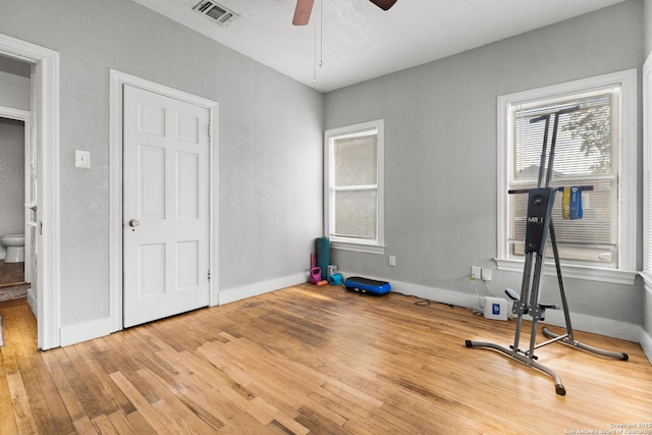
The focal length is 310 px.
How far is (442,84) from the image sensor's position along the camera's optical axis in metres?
3.53

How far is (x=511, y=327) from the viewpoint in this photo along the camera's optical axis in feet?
9.21

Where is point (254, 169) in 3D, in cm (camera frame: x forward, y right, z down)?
(375, -88, -59)

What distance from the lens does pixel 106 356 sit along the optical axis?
2.21 metres

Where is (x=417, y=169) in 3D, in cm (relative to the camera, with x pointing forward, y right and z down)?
(373, 111, -58)

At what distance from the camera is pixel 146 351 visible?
2.28m

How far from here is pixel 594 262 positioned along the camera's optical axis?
8.96 feet

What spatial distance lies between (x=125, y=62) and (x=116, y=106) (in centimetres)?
41

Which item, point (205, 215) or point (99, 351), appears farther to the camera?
point (205, 215)

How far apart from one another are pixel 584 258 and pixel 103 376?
12.8 ft

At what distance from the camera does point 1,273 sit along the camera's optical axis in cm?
426

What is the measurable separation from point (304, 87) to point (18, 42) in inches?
118

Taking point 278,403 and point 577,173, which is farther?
point 577,173

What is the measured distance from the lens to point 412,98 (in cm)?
377

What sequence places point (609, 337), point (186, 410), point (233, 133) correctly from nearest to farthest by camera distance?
point (186, 410) < point (609, 337) < point (233, 133)

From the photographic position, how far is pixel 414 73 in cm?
376

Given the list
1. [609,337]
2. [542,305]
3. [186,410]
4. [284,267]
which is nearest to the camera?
[186,410]

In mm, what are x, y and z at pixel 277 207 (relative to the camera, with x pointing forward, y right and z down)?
(4059, -642, -135)

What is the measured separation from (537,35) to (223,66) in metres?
3.20

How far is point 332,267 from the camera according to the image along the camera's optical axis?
4449 mm

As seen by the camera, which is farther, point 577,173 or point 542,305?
point 577,173

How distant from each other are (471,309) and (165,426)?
297cm

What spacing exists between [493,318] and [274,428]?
2438mm
